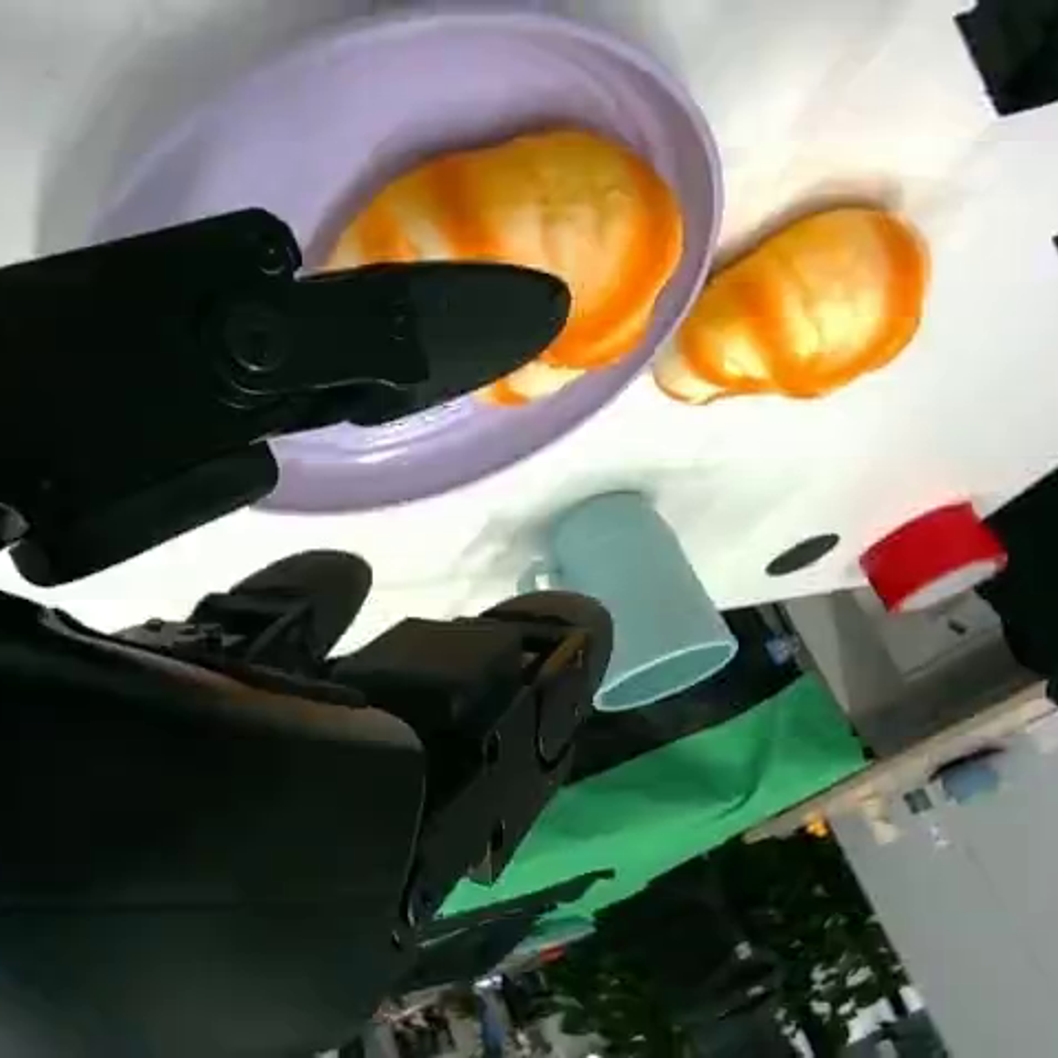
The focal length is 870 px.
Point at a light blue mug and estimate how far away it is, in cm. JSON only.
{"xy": [640, 596], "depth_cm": 42.7}
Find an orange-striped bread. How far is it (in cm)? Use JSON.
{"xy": [532, 219], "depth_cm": 23.0}
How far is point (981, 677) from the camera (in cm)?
192.3
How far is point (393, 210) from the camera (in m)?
0.237
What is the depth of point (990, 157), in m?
0.320
